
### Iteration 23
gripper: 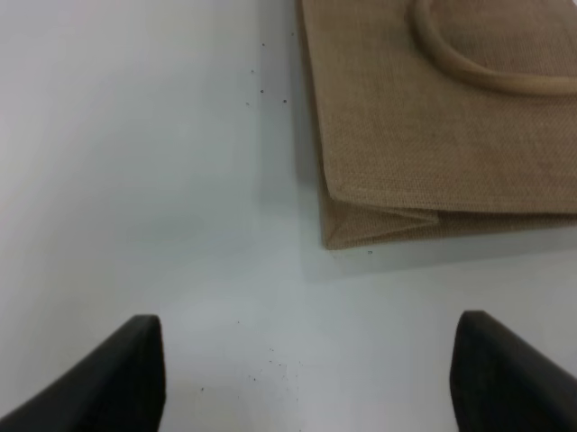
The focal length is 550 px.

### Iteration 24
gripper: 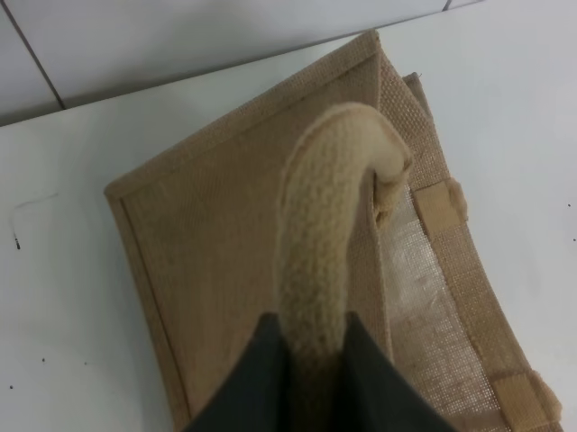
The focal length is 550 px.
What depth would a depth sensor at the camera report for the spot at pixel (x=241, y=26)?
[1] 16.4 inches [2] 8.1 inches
1
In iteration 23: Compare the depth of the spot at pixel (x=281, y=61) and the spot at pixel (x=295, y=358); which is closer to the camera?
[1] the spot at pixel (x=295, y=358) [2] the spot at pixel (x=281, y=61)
1
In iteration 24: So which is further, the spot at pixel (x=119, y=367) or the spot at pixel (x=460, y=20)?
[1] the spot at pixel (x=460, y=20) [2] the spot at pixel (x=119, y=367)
1
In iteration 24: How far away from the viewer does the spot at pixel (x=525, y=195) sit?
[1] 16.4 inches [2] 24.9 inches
1
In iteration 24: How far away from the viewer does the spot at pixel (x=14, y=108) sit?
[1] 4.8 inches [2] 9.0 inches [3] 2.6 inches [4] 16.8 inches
4
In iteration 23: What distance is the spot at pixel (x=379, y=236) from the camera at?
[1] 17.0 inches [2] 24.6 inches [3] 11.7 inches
3
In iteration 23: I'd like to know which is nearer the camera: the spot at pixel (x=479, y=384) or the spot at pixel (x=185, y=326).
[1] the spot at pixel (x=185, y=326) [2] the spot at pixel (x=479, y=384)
2
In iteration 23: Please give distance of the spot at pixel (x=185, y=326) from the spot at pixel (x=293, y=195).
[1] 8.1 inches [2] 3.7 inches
2
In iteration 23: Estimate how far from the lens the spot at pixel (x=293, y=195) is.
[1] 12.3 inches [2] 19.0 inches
1
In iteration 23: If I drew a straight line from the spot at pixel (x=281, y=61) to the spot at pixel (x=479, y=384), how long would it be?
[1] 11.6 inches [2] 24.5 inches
1
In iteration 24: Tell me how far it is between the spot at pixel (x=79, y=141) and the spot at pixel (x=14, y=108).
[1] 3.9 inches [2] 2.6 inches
2
